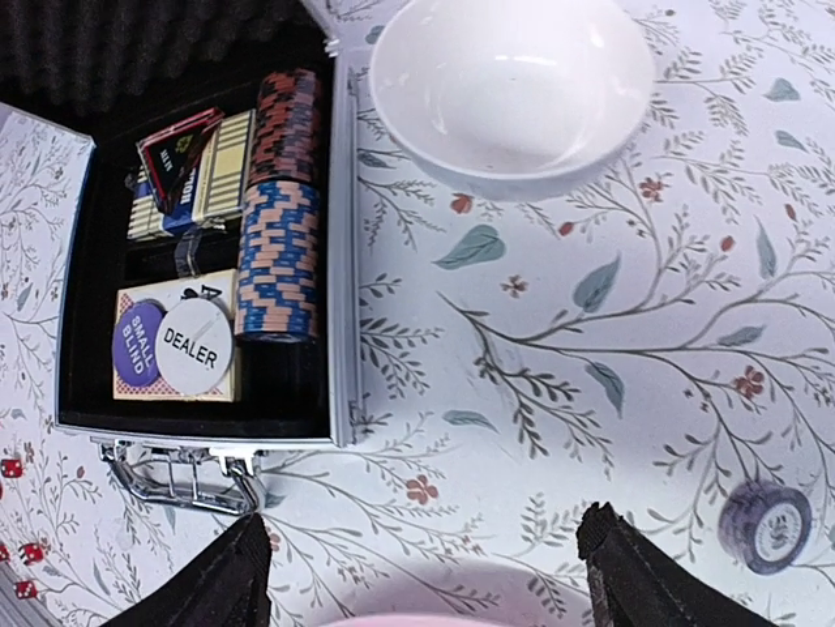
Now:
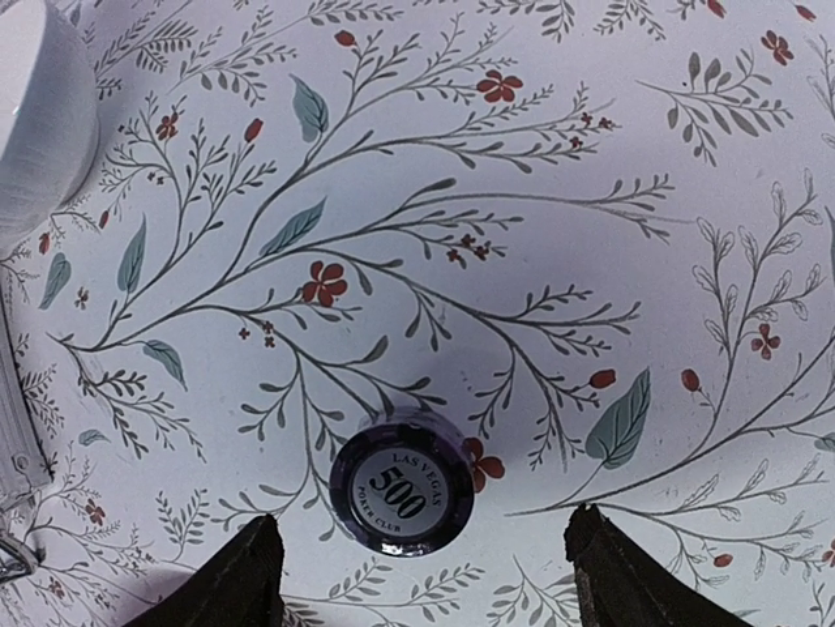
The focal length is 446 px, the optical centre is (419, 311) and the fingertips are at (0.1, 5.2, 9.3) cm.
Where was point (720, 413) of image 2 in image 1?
out of view
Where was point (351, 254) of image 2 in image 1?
[771, 371]
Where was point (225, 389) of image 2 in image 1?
[656, 429]
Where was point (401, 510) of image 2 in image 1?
[774, 543]
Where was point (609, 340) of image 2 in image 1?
out of view
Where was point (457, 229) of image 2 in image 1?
[821, 381]
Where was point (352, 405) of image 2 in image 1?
[738, 469]
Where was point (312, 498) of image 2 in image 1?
[682, 527]
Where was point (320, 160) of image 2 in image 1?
[768, 296]
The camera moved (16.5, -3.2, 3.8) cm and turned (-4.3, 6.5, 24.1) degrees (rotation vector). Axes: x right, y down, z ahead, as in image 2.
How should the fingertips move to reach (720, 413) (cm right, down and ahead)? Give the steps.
Same point in image 1: out of view, so can't triangulate
Depth ≈ 12.2 cm
Right of the camera ≈ 10.0 cm
Down from the camera ≈ 3.4 cm
Offset = (right, down, depth) − fingertips = (10.0, 3.4, 12.2) − (0.1, 5.2, 9.3) = (9.9, -1.8, 2.9) cm
Between the fingers? no
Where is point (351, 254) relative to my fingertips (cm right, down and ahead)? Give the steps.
Same point in image 1: (771, 371)
Lens distortion: too large to triangulate
Depth ≈ 14.4 cm
Right of the camera = (x − centre x) × depth ÷ focal length = (351 − 419) × 14.4 ÷ 446 = -2.2 cm
Down from the camera = (y − centre y) × depth ÷ focal length = (254 − 311) × 14.4 ÷ 446 = -1.8 cm
Offset = (right, down, depth) − fingertips = (-2.2, -1.8, 14.4) − (0.1, 5.2, 9.3) = (-2.3, -7.0, 5.1) cm
Between the fingers? no
